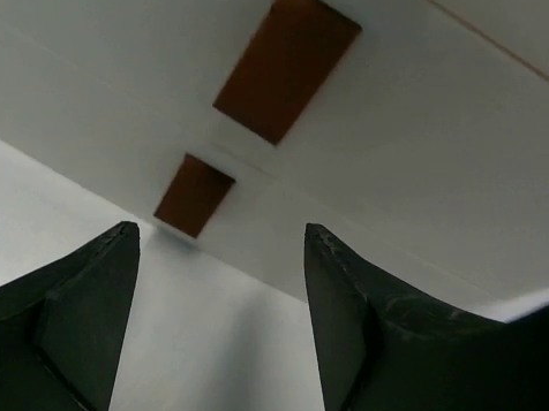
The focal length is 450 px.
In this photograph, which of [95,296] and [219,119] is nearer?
[95,296]

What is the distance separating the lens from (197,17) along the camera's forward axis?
10.6 cm

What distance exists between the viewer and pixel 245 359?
0.200m

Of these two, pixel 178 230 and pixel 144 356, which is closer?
pixel 144 356

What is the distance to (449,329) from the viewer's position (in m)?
0.067

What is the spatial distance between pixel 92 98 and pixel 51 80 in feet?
0.049

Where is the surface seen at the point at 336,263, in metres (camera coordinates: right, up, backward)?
(0.014, -0.013, -0.107)

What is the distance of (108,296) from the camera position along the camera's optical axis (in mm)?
112

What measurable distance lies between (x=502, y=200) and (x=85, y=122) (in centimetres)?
13.7

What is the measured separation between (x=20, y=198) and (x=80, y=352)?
11.7cm

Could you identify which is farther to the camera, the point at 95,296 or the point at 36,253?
the point at 36,253

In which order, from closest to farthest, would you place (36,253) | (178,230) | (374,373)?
(374,373), (36,253), (178,230)

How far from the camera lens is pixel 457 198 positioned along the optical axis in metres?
0.138

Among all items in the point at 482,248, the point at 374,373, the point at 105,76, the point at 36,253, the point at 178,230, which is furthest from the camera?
the point at 178,230

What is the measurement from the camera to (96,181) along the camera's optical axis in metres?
0.188

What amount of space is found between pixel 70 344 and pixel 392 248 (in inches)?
4.53

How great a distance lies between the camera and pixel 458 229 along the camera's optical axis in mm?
150

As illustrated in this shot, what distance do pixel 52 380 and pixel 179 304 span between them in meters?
0.118

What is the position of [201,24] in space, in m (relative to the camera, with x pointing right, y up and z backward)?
(-0.018, 0.044, -0.108)

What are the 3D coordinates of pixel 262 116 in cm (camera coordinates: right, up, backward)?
(-0.3, 2.3, -11.9)

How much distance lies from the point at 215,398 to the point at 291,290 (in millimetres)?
60

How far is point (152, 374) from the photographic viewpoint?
18.1cm

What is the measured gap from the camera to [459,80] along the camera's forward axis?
106 millimetres
